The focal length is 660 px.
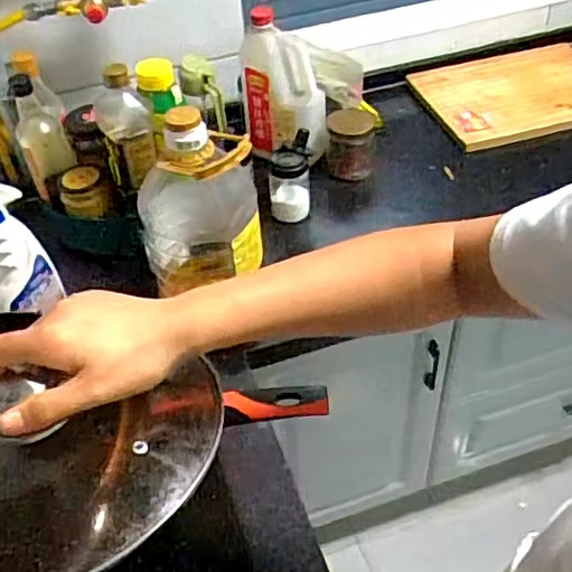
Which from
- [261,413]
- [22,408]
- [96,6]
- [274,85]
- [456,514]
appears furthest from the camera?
[456,514]

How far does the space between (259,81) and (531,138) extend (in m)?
0.516

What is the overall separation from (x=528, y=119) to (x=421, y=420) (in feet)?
2.017

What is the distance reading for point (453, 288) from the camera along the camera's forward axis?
0.466 meters

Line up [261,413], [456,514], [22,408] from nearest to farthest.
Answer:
[22,408], [261,413], [456,514]

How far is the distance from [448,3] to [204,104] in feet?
2.057

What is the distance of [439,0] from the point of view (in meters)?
1.421

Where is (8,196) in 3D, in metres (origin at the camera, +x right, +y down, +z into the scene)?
(-0.346, -0.112, 0.800)

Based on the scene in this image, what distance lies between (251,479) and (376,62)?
3.101 feet

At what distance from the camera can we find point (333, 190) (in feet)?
3.799

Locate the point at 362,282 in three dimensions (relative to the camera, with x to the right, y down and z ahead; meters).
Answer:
(0.053, -0.003, 0.463)

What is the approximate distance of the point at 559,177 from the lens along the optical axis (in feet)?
4.048

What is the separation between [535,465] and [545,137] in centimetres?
81.0

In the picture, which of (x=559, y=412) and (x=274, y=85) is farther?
(x=559, y=412)

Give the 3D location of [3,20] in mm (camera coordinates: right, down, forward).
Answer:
(-475, -447, 1065)

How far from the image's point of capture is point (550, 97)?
1.274 m

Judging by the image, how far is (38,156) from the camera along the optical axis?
1.022 metres

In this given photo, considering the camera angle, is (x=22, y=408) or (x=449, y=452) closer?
(x=22, y=408)

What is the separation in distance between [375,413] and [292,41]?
2.290 ft

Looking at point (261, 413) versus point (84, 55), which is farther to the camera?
point (84, 55)

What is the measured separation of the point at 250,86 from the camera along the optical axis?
3.731 ft

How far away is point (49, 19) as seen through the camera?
1.058 m

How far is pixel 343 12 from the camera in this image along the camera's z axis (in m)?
1.414
